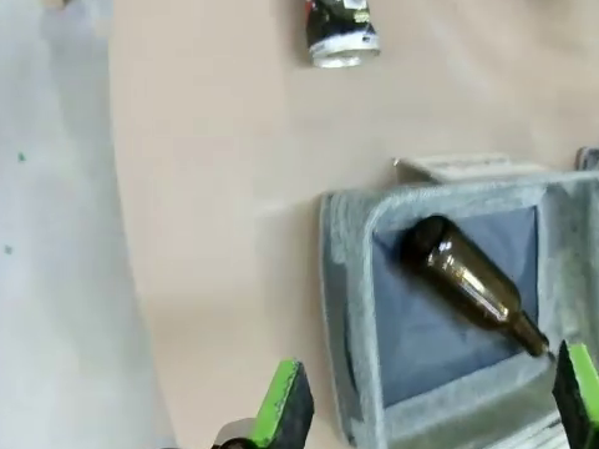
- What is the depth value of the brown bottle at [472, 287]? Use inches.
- 14.5 in.
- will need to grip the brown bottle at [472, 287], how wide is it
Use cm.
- 4.9 cm.
